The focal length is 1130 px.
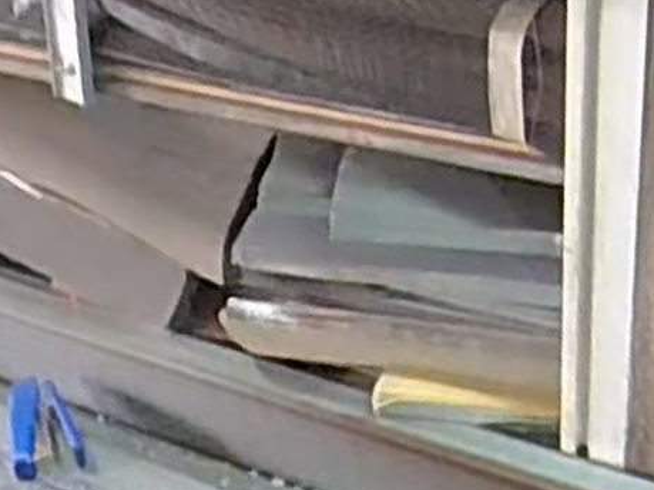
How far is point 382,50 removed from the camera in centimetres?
79.4

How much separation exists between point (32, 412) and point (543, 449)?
1.398 feet

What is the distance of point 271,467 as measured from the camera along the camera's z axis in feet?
3.101

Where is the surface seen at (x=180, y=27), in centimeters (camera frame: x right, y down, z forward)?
(-10.9, -16.9, 92.2)

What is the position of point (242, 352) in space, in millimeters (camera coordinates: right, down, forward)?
(-65, 88, 960)

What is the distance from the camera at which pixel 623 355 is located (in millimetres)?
741

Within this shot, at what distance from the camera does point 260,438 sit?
944 millimetres

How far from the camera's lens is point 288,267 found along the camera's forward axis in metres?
0.876

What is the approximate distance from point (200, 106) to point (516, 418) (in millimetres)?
372

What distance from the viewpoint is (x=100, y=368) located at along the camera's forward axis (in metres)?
1.034

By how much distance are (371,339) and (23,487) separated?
0.317 meters

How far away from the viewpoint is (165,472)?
932 mm

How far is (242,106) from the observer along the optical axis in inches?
36.87

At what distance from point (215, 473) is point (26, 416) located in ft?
0.528

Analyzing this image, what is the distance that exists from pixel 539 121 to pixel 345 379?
290mm

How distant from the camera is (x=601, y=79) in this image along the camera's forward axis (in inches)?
26.15

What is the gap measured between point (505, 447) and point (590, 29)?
0.325 metres

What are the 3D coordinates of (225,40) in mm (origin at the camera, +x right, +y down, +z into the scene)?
(-72, -154, 886)
